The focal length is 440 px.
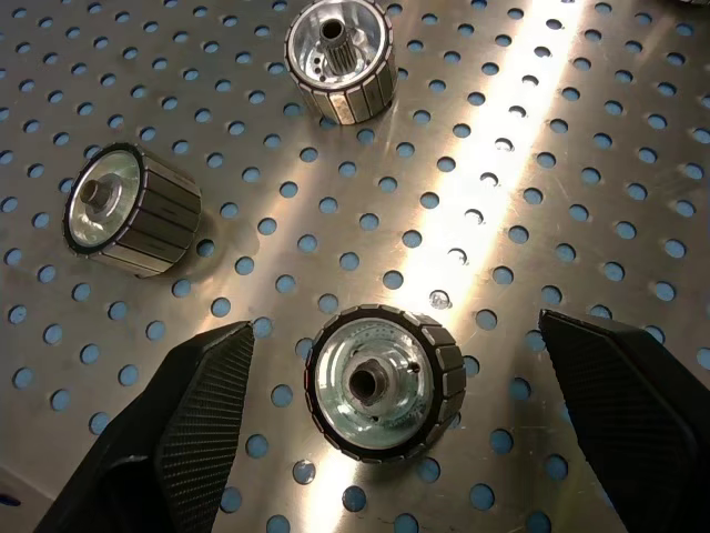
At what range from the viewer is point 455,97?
16.5cm

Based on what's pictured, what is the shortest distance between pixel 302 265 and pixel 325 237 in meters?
0.013

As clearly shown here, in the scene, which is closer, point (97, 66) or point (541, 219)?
point (541, 219)

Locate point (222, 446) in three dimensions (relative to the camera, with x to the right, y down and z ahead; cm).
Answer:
(-2.5, 3.3, 8.1)

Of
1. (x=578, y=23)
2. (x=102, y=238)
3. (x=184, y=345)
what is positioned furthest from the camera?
(x=578, y=23)

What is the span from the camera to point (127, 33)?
0.198m

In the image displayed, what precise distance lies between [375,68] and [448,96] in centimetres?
3.3

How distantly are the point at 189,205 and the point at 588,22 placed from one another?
169 millimetres

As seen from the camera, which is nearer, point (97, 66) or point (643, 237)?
point (643, 237)

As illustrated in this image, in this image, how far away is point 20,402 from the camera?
0.476 feet

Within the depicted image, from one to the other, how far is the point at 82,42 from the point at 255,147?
11.0 centimetres

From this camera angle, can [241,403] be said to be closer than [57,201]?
Yes

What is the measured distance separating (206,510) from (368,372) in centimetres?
4.7

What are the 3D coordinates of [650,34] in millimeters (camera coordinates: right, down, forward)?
(113, -90, 166)

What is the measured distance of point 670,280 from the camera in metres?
0.134

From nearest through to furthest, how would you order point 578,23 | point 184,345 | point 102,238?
point 184,345 < point 102,238 < point 578,23

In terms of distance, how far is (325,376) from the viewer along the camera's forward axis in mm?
111

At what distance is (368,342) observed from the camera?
0.112 metres

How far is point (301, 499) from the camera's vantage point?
12.4 centimetres

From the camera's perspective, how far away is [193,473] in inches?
2.74

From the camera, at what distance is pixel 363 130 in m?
0.166

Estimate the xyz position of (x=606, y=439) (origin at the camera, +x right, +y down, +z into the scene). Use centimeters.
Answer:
(4.5, 3.1, 7.8)

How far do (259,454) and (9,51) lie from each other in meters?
0.218
